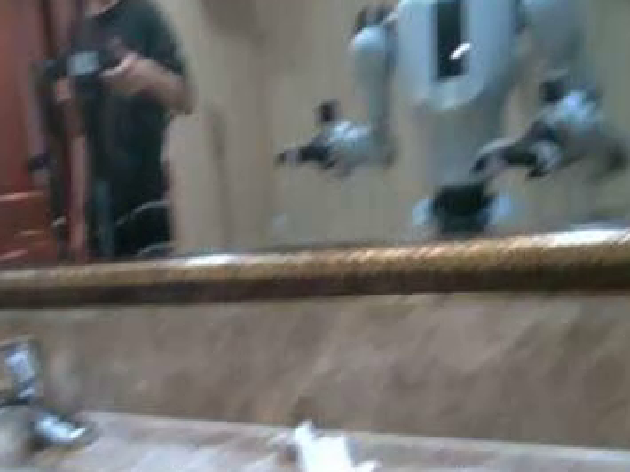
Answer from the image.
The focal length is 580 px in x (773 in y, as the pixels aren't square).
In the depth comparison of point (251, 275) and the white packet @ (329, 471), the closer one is the white packet @ (329, 471).
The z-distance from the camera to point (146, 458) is 28.4 in.
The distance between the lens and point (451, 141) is 53.4 in.
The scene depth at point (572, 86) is 51.0 in.
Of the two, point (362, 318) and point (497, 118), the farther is point (497, 118).
